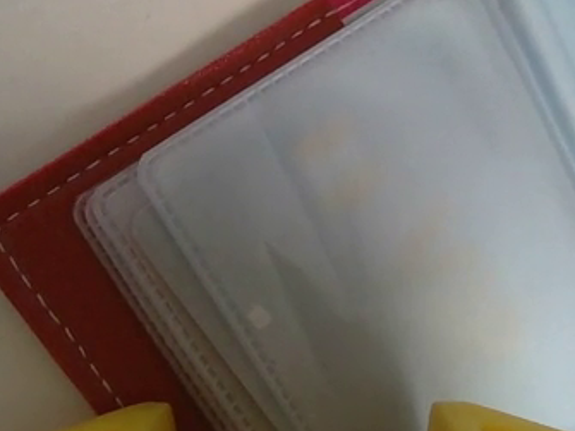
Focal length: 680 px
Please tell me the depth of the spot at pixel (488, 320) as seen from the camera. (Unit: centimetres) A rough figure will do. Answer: 11 cm
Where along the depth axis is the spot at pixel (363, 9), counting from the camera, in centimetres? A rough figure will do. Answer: 10 cm
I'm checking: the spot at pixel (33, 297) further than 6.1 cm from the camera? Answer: yes
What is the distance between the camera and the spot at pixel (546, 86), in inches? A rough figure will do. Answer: 4 in
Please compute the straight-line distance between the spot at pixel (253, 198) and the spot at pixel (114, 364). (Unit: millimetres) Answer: 29 mm
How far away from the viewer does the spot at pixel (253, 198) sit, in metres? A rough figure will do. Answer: 0.09 m
